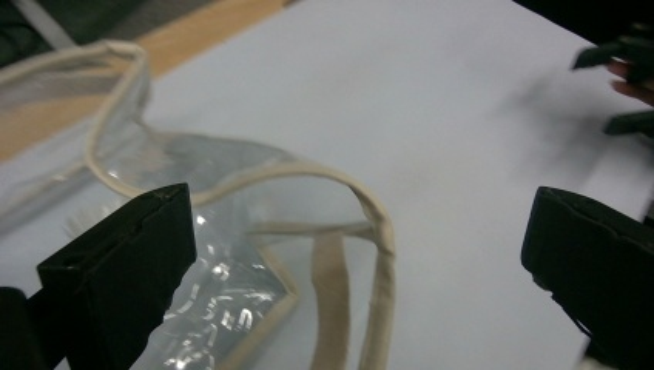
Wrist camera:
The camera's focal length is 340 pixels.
Checking the spot at x=409, y=191 against the spot at x=310, y=290, the farther from the camera turns out to be the spot at x=409, y=191.
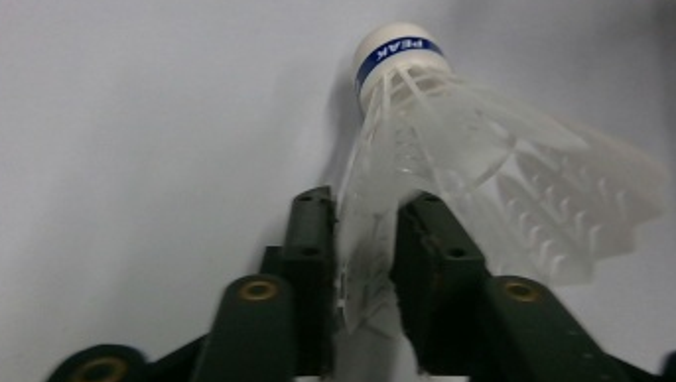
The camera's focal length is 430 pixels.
Checking the spot at x=52, y=105 against the spot at x=223, y=327, the farther from the camera turns out to be the spot at x=52, y=105.
